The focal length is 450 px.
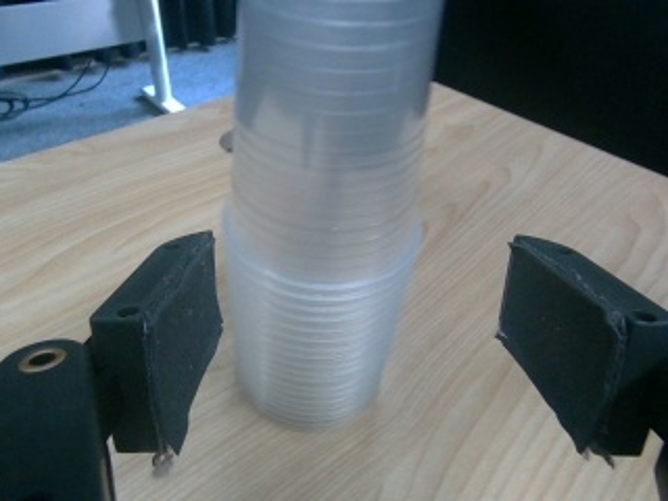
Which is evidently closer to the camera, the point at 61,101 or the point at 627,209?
the point at 627,209

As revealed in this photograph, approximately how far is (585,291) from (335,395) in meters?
0.124

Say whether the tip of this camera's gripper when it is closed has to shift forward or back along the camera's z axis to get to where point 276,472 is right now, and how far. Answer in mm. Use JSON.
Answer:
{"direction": "forward", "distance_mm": 71}

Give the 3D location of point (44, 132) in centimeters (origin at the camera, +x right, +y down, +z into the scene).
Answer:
(-98.3, -40.1, 149.8)

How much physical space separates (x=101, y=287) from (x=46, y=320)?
0.032 m

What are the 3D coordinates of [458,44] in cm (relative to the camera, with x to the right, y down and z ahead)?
(35.4, -58.9, 130.7)

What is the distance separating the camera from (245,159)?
0.129 meters

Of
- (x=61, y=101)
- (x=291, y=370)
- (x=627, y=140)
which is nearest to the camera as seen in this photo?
(x=291, y=370)

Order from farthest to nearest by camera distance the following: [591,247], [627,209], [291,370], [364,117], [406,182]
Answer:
1. [627,209]
2. [591,247]
3. [291,370]
4. [406,182]
5. [364,117]

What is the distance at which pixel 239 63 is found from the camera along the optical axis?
4.62 inches

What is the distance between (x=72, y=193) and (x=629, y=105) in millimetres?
1114

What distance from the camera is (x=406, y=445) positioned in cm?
19.9

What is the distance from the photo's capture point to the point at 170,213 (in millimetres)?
305

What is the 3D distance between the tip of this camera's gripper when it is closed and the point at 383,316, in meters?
0.050

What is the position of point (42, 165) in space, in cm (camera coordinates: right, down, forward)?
(-22.0, -6.4, 33.3)

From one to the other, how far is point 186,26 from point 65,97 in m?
0.641

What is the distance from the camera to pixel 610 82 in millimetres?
1024

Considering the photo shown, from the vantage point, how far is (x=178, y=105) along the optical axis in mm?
1662

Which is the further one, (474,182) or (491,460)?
(474,182)

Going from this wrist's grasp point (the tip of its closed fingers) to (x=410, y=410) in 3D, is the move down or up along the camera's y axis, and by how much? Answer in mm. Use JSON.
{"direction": "down", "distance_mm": 67}

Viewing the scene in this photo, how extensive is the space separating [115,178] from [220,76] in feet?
5.777

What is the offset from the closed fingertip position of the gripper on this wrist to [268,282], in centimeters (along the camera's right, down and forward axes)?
(-2.7, 0.3, 3.2)

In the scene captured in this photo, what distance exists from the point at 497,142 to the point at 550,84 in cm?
86.2

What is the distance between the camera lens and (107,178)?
0.328 metres

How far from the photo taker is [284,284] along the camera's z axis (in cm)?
14.4

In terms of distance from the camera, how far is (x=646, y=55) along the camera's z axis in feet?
3.155

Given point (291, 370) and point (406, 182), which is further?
point (291, 370)
